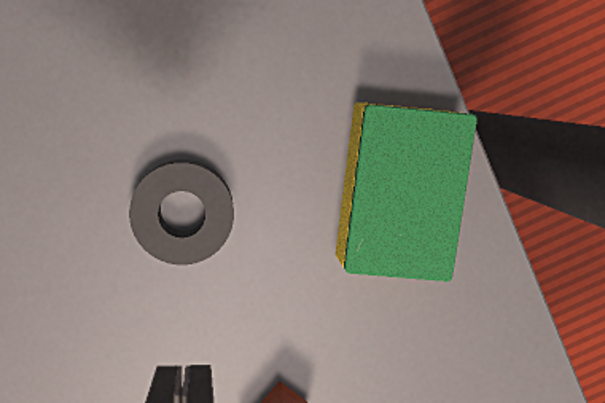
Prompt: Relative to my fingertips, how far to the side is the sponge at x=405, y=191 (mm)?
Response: 130 mm right or so.

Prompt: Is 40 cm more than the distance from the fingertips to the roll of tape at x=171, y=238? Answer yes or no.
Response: Yes.

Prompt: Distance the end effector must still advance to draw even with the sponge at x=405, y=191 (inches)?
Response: Estimated 8.6 in.

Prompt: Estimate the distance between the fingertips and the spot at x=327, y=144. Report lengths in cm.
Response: It measures 27.1 cm.

